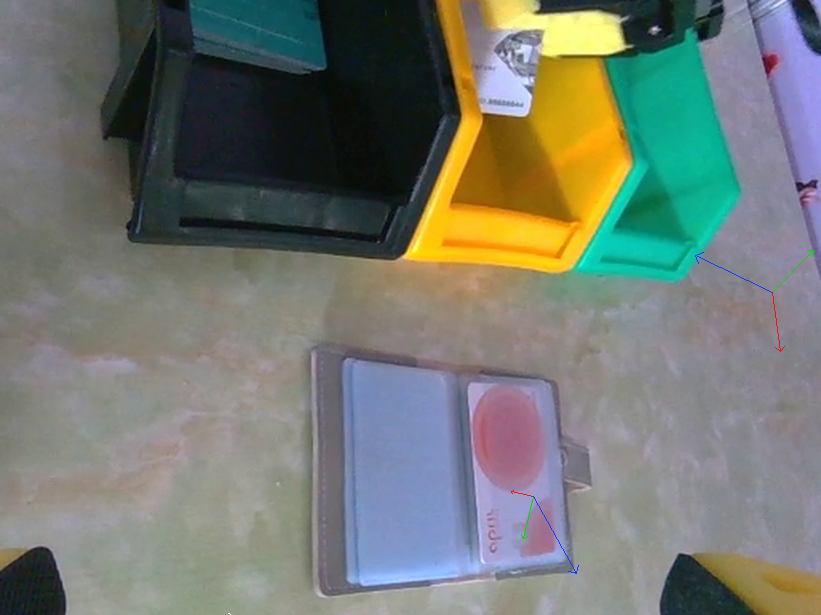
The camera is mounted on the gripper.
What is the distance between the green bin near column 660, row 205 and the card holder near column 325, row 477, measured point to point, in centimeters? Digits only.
29.3
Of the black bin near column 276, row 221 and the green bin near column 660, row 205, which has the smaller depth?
black bin
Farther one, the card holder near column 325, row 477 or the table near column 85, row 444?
card holder
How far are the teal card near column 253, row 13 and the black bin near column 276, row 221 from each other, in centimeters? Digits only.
11.7
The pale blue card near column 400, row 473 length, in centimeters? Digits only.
9.3
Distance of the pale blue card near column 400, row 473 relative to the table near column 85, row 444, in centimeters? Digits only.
12.9
